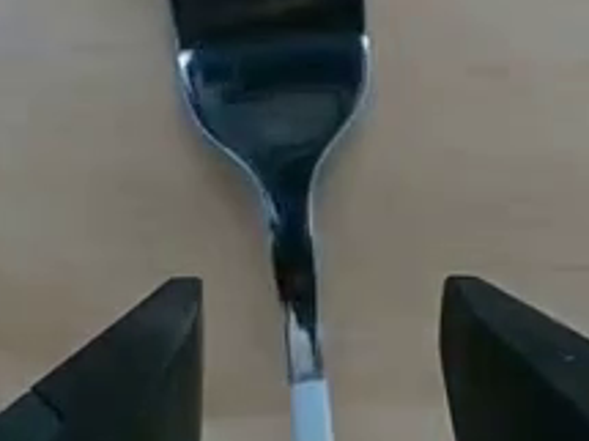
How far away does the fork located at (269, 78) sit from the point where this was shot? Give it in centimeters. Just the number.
12.0
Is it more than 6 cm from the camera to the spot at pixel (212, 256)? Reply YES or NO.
YES
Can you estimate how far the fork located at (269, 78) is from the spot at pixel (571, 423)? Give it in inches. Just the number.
2.5
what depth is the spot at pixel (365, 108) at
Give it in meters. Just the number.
0.127
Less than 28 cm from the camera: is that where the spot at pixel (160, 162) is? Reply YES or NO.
YES
